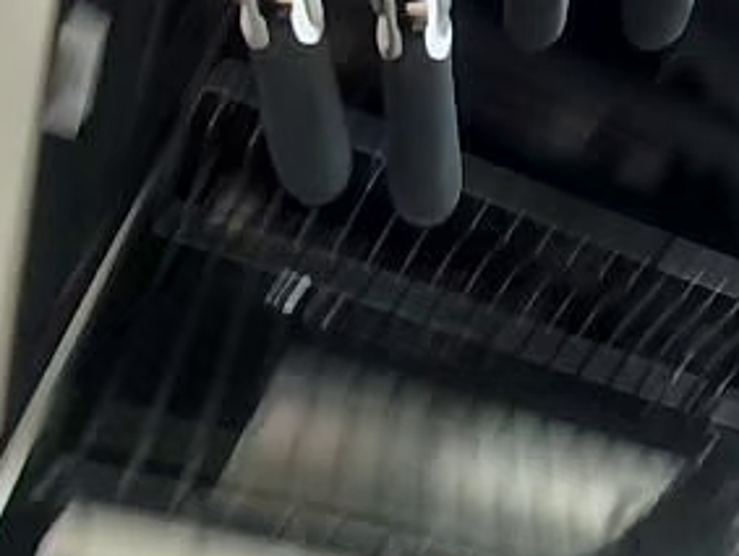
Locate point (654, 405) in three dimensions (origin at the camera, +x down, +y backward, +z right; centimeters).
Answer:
(7.4, -44.8, 16.1)

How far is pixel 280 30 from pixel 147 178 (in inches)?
10.38

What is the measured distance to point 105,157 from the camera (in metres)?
0.370

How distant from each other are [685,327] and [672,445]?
3.88 inches

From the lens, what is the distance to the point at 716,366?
0.421 meters

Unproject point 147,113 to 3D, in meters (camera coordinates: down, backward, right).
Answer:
(-0.068, -0.352, -0.089)

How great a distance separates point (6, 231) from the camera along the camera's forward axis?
0.407m

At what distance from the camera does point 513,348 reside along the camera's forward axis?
0.429 metres

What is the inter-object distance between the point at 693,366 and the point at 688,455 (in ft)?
0.252

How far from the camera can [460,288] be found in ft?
1.323

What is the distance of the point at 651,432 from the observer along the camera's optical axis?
461 millimetres

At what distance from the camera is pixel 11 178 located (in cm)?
38.5

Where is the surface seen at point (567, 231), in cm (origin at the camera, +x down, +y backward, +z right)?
(-2.2, -36.9, 9.2)

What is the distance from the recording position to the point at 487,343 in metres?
0.428

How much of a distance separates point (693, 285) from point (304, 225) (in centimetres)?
19.2

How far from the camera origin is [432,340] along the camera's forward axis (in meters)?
0.430
